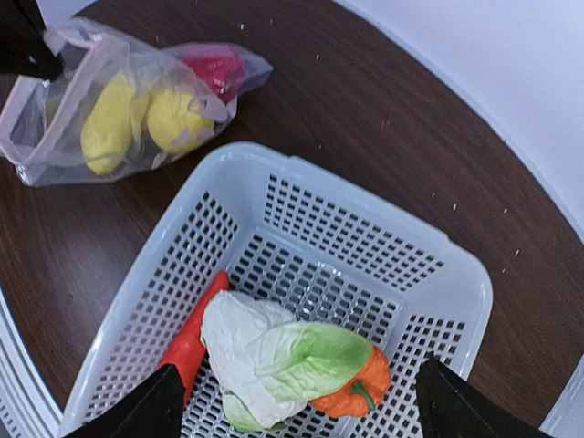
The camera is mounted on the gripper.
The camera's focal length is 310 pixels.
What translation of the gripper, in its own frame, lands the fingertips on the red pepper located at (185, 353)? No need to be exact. Left 0.10 metres; down 0.13 metres; forward 0.12 metres.
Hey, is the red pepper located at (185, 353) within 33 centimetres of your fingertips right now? Yes.
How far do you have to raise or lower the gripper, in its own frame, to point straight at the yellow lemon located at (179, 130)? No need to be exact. Up 0.05 metres.
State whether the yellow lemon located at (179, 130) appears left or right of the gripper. Left.
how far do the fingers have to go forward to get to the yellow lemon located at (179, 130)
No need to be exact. About 0.23 metres.
